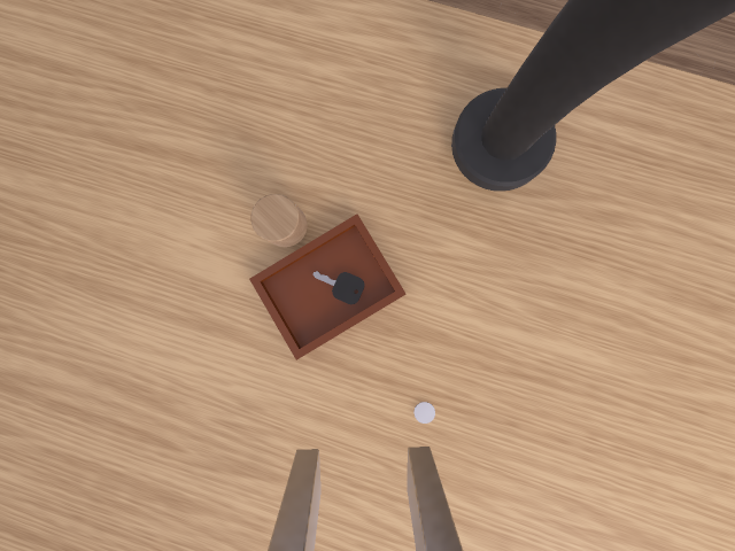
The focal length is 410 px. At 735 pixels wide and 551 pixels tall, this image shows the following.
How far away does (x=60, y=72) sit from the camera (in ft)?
1.340

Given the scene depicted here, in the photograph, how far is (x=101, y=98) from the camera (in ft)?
1.330

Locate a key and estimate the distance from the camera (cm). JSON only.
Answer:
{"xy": [343, 286], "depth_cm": 37.9}

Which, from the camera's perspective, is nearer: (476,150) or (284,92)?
(476,150)

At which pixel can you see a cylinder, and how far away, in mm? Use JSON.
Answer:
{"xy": [278, 220], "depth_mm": 350}

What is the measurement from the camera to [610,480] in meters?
0.367

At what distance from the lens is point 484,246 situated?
0.382m

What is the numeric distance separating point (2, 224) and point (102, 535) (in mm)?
312

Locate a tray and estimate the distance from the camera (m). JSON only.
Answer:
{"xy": [314, 299], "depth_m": 0.383}

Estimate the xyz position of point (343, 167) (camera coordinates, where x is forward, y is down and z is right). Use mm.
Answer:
(392, -103, -22)

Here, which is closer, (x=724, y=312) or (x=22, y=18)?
(x=724, y=312)

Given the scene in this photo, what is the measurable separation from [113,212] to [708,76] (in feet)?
4.307

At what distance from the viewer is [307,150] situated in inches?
15.51

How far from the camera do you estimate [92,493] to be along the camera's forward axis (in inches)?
15.18

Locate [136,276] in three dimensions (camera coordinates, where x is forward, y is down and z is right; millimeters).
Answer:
(395, 1, -221)

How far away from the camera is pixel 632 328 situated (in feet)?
1.223

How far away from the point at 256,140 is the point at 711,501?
0.524 m

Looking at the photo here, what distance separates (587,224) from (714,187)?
11.9 centimetres

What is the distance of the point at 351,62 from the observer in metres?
0.397

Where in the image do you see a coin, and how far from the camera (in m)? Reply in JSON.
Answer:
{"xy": [424, 412], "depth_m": 0.375}
